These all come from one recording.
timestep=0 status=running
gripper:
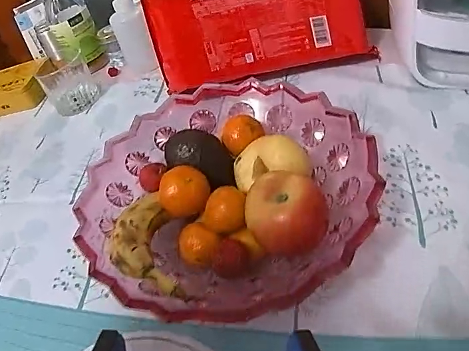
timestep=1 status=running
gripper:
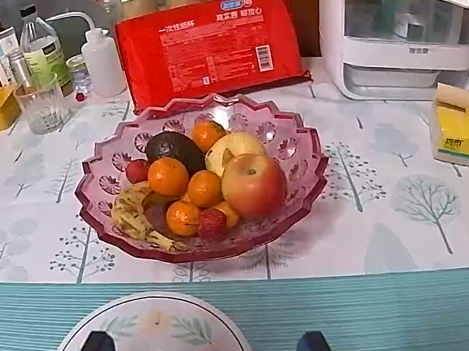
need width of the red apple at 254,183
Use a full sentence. The red apple at 254,183 is approximately 0.067 m in width.
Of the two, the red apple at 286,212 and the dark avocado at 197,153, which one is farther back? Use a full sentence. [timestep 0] Depth comparison of the red apple at 286,212 and the dark avocado at 197,153: the farther is the dark avocado.
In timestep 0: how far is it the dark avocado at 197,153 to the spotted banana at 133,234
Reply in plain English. Straight-line distance, the dark avocado at 197,153 to the spotted banana at 133,234: 0.108 m.
